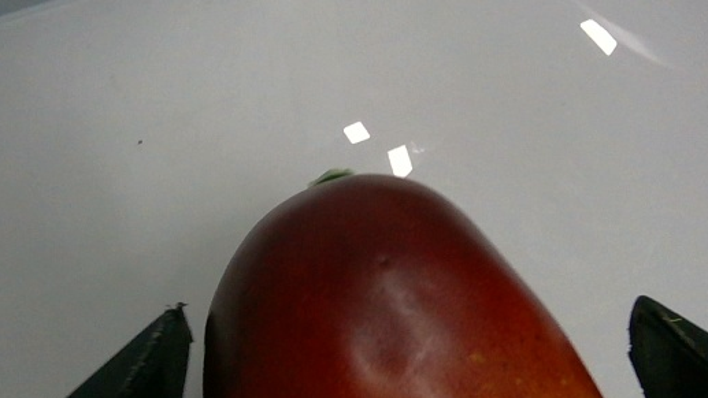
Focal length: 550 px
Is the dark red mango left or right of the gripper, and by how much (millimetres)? Left: 5 mm.
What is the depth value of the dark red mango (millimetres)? 71 mm.
